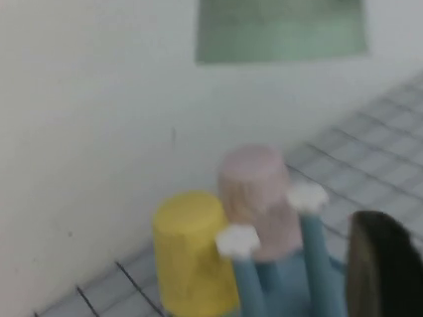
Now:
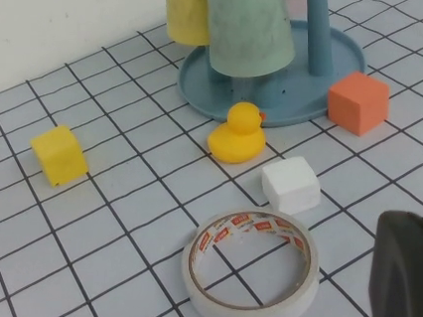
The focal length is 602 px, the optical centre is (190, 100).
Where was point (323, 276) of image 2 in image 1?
out of view
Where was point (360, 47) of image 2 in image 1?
hidden
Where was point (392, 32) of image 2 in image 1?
hidden
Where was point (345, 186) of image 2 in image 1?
out of view
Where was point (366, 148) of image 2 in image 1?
out of view
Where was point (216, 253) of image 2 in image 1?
out of view
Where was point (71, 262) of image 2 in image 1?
out of view
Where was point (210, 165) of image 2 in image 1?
out of view
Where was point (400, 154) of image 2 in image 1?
out of view
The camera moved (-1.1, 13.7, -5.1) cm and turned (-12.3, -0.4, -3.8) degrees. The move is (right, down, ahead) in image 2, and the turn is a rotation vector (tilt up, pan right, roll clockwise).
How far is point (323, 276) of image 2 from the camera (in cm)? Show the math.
Same point in image 1: out of view, so can't triangulate
Depth by eye: about 40.7 cm
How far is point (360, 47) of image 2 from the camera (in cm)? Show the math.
Same point in image 1: hidden, so can't triangulate
Depth by eye: about 63.2 cm
